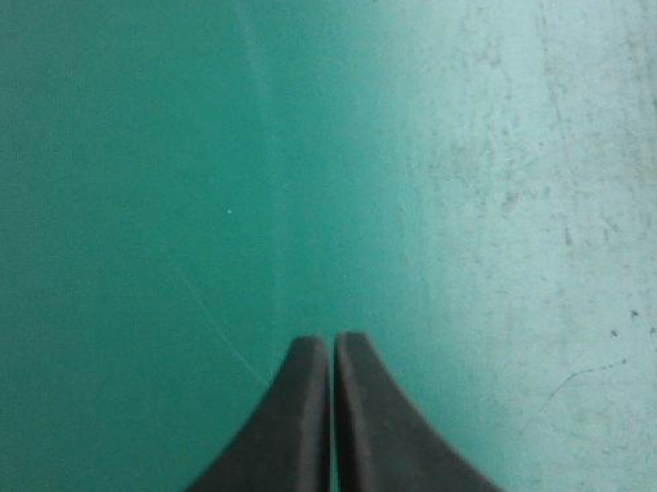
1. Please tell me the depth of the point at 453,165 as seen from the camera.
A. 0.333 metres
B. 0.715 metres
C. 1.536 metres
A
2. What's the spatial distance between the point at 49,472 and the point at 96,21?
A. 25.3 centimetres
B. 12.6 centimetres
A
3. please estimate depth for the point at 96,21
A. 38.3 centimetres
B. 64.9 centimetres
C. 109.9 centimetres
A
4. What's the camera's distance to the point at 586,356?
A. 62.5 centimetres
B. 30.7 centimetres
B
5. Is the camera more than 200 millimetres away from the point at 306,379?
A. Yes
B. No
B
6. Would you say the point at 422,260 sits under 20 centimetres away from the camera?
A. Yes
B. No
B
